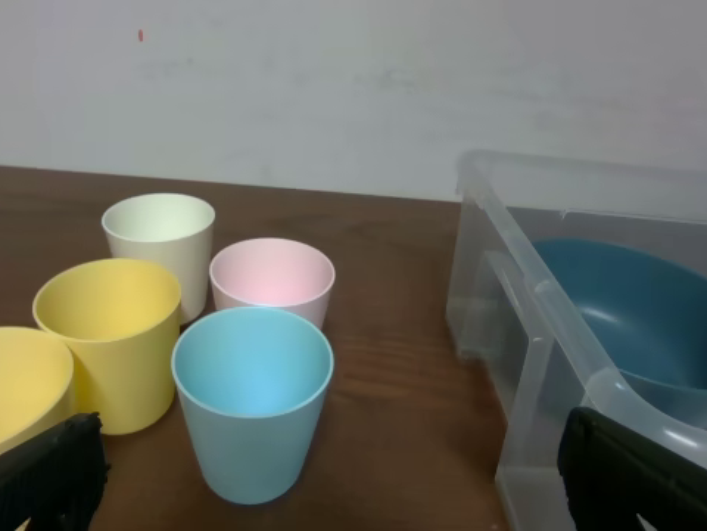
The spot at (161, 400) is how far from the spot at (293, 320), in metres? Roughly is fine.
~0.10 m

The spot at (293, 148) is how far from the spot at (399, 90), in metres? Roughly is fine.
~0.14 m

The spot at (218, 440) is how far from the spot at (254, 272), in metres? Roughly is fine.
~0.16 m

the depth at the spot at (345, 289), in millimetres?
I'd estimate 431 mm.

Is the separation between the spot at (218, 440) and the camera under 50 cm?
Yes

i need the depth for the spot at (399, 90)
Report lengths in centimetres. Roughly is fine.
The spot at (399, 90) sits about 54 cm away.

